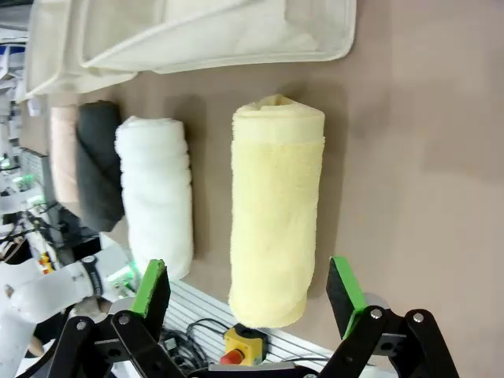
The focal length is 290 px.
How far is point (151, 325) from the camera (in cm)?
10.0
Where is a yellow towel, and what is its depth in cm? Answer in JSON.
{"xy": [276, 205], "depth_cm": 22.6}
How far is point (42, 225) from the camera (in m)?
1.54
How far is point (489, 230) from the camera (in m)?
0.18
